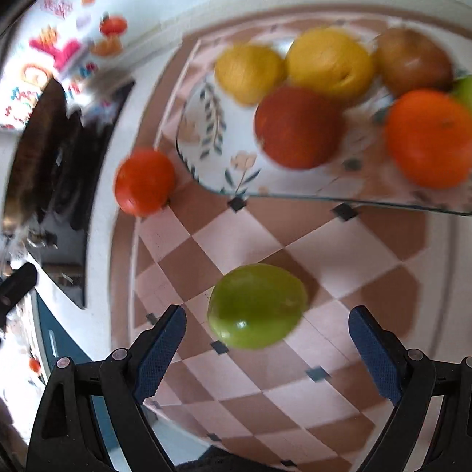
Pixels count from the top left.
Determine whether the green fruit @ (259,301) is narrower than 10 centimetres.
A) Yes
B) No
A)
